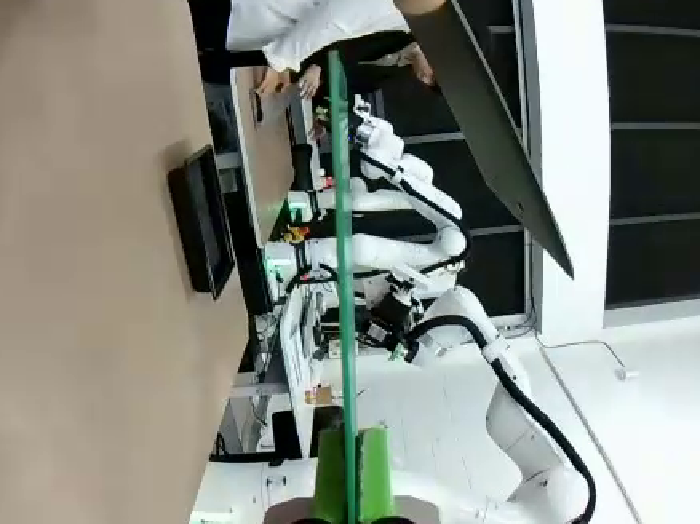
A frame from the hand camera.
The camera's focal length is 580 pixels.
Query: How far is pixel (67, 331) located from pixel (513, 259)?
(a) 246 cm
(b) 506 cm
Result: b
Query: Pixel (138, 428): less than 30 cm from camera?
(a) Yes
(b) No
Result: b
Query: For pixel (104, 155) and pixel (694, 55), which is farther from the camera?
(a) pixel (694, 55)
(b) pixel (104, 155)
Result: a
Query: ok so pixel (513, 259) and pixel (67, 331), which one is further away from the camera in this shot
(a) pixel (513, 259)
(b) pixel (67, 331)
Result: a
